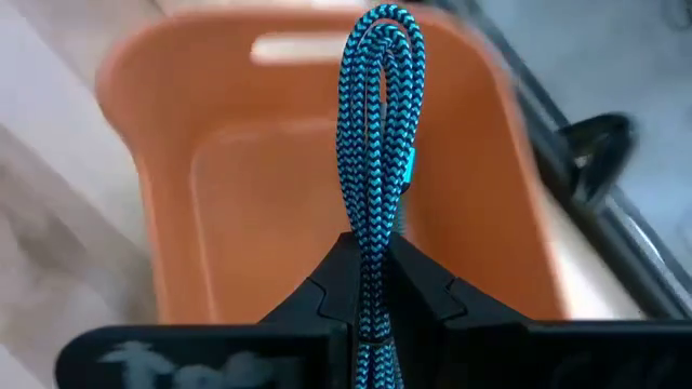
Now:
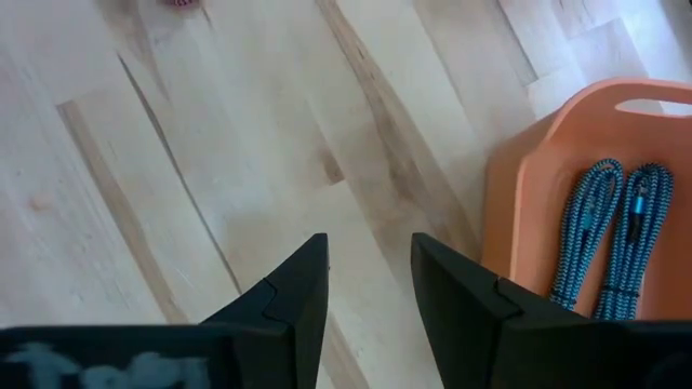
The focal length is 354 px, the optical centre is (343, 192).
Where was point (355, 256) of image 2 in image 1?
out of view
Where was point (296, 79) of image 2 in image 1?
out of view
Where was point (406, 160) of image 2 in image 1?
[43, 218]
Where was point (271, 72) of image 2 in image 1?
out of view
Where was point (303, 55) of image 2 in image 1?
out of view
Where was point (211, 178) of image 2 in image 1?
out of view
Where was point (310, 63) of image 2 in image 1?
out of view
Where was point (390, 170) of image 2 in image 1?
[18, 237]
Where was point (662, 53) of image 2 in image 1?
hidden
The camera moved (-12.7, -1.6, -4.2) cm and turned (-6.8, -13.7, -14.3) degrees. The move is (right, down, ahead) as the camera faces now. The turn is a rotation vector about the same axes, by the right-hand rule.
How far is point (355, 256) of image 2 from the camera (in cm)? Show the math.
Same point in image 1: out of view, so can't triangulate
Estimated depth ~ 21.5 cm
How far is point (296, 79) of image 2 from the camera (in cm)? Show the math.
Same point in image 1: out of view, so can't triangulate
Estimated depth ~ 21.3 cm
